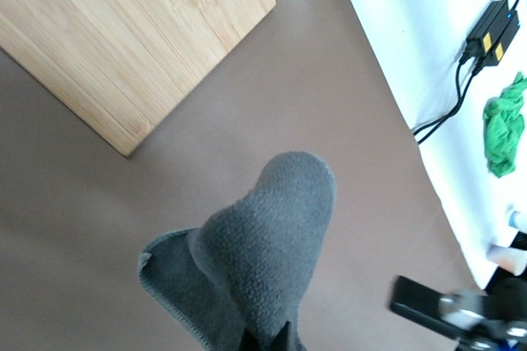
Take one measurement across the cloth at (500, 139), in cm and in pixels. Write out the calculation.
Physical size ~ 21.6 cm
Endpoints: (496, 175), (508, 86)
Apparent size = sqrt((508 - 496)**2 + (175 - 86)**2) = 90 px
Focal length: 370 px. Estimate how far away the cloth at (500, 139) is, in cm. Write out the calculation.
Depth = focal length * physical size / apparent size = 370 * 21.6 / 90 = 88.8 cm
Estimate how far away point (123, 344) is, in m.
0.432
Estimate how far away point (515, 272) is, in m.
1.042
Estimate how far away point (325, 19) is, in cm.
48.5
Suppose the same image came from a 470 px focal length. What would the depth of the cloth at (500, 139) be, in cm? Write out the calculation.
Depth = focal length * physical size / apparent size = 470 * 21.6 / 90 = 112.8 cm
